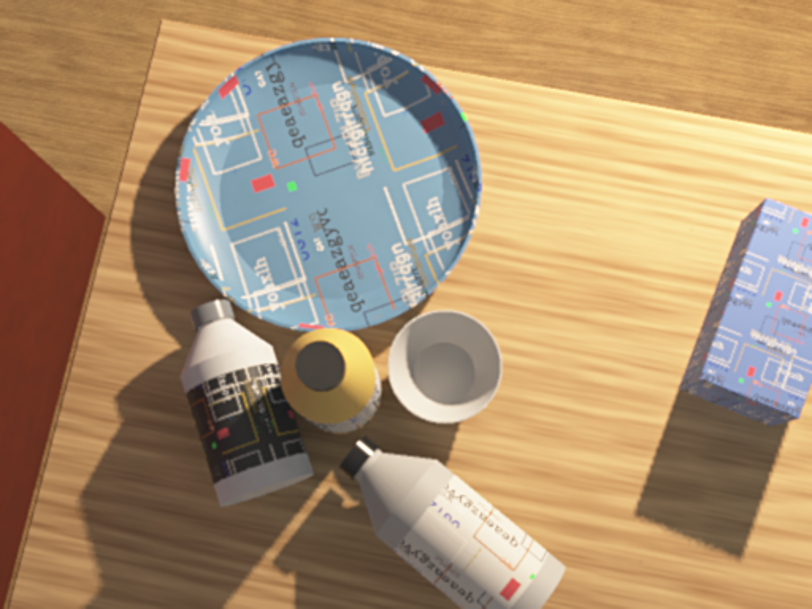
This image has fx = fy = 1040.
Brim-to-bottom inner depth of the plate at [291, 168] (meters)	0.021
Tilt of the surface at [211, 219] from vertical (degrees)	66
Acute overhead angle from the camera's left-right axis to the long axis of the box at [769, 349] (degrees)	67
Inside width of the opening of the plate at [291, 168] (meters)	0.225
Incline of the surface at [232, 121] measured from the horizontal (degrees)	24
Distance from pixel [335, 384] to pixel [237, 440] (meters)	0.116
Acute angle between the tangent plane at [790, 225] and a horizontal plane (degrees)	0
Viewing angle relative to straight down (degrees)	11
